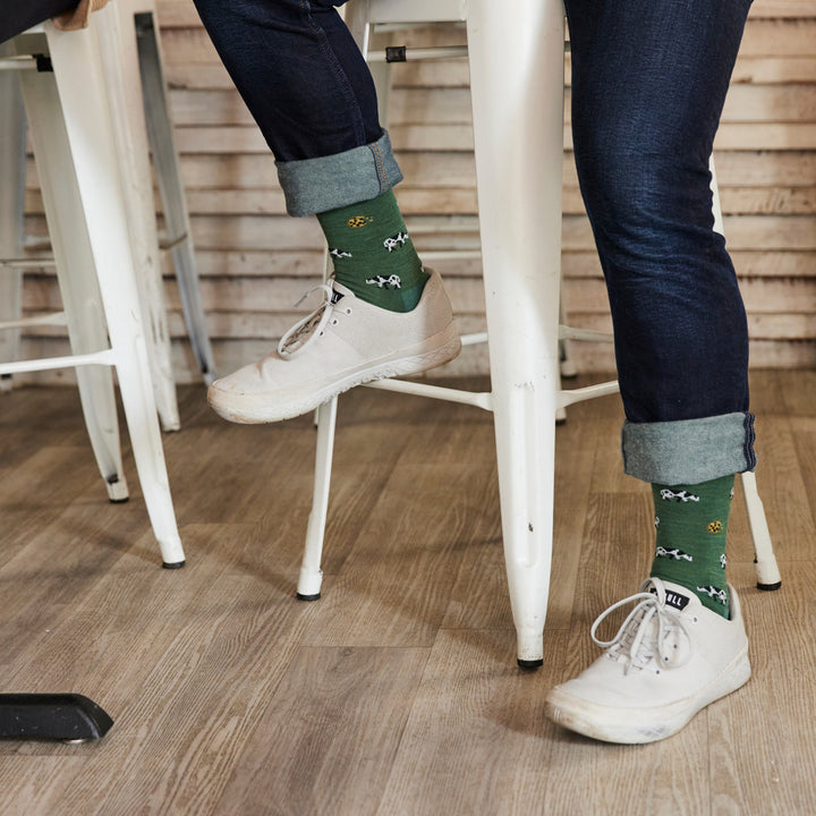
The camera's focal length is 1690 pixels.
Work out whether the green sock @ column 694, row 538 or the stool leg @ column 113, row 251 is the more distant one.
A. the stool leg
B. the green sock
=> A. the stool leg
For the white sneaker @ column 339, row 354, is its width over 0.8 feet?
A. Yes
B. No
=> B. No
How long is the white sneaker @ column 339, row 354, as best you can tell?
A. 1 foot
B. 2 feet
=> A. 1 foot
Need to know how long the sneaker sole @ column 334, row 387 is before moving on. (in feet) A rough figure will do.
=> 1 foot
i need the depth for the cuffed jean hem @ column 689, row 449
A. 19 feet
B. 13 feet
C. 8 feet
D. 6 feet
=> D. 6 feet
